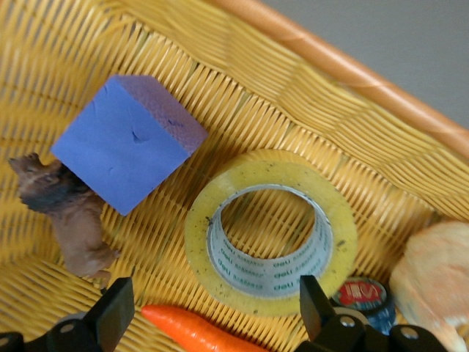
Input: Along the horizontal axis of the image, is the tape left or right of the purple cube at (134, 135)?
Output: right
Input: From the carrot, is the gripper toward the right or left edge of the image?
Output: right
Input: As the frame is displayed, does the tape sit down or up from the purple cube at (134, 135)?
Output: down
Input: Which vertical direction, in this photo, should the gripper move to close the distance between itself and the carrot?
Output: down
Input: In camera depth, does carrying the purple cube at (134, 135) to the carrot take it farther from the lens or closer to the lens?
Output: farther
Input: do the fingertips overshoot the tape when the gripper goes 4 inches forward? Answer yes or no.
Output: Yes
